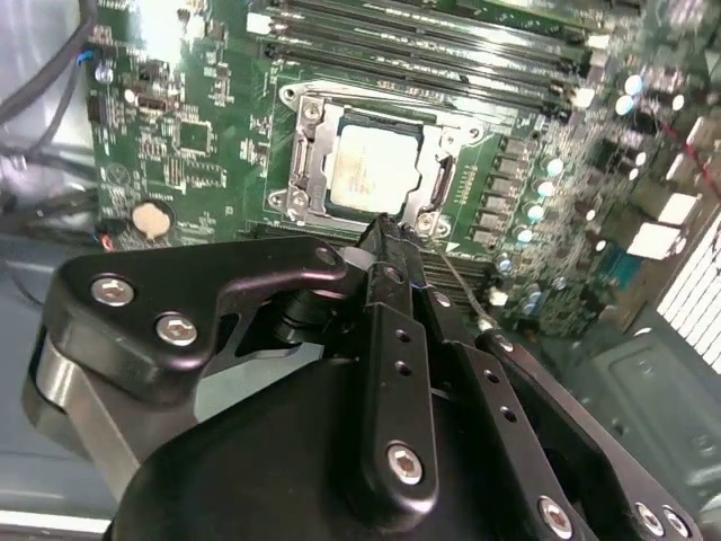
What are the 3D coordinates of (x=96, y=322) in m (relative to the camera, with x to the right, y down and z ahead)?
(-0.038, 0.008, 0.064)

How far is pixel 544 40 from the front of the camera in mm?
202

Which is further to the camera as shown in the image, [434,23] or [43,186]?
[43,186]

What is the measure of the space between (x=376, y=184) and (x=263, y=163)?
6.0cm

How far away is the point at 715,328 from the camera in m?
0.20

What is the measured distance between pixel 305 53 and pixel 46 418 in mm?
182

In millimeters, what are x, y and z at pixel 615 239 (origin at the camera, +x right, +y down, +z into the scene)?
(140, -16, 242)

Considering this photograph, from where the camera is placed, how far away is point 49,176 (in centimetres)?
25.2

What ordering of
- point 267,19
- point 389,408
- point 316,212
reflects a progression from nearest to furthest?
point 389,408
point 267,19
point 316,212

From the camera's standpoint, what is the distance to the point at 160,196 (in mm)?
242

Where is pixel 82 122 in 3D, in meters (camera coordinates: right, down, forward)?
(-0.146, -0.078, 0.235)

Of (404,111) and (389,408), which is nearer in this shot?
(389,408)

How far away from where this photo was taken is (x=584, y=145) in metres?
0.23

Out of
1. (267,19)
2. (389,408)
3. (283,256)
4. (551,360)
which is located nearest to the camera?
(389,408)

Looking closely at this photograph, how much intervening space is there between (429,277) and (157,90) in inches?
6.88

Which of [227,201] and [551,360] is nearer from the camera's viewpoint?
[227,201]

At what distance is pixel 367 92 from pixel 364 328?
15.3 cm

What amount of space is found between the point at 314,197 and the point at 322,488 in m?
0.19

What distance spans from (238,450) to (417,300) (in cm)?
7.5

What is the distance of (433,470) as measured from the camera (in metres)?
0.06

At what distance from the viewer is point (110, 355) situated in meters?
0.07

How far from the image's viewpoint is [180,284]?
0.256ft

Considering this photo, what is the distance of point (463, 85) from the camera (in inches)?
8.39
